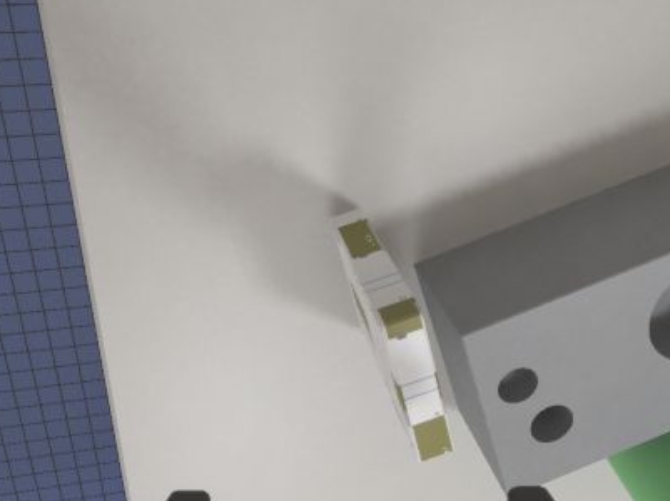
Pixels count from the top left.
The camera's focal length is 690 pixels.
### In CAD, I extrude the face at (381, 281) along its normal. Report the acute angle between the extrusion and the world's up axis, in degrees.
90°.

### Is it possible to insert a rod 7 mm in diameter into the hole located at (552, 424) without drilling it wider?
Yep.

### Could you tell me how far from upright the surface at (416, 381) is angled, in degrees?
90°.

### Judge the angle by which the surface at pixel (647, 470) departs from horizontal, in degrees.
86°.

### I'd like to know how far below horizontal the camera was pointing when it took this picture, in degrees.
62°.

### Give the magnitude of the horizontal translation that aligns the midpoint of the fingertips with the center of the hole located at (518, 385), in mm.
66 mm.

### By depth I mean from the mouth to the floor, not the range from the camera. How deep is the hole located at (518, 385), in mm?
9 mm.

